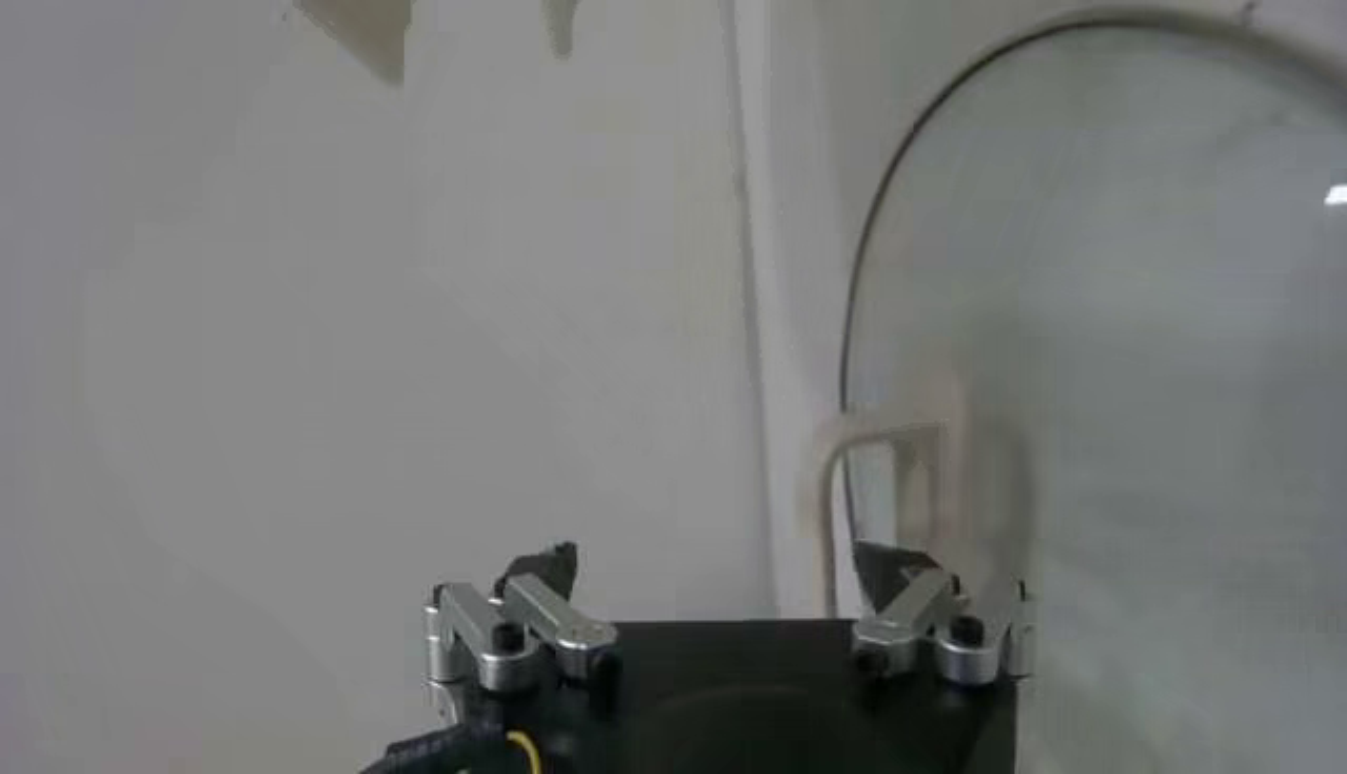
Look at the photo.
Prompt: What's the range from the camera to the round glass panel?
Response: Approximately 166 mm.

